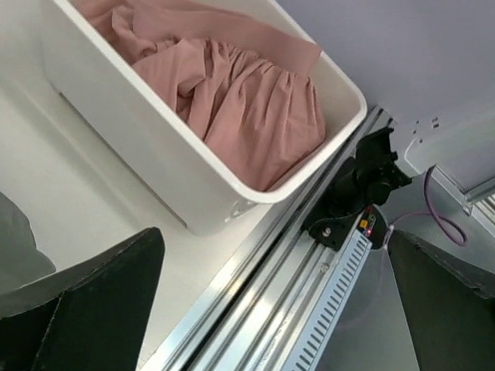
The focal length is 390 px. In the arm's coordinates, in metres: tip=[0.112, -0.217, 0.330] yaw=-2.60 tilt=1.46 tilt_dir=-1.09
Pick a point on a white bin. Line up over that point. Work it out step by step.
White bin: pixel (86, 70)
Where the gripper would land: (116, 360)
Error right in the image: about -0.109 m
Error up in the image: about 0.251 m
Image right, in the arm's axes = (cos(yaw), sin(yaw)) = (cos(-2.60), sin(-2.60)) = (-0.857, -0.516)
Image up, in the arm's axes = (-sin(yaw), cos(yaw)) = (0.516, -0.857)
Move = error right * image right + error up * image up = -0.109 * (-0.857, -0.516) + 0.251 * (0.516, -0.857) = (0.223, -0.159) m
Goal = tip + move = (0.112, -0.217) + (0.223, -0.159) = (0.335, -0.376) m
Length of the move = sqrt(0.223^2 + (-0.159)^2) = 0.274 m
Lined up before moving (within 0.02 m)? 0.274 >= 0.02, so no
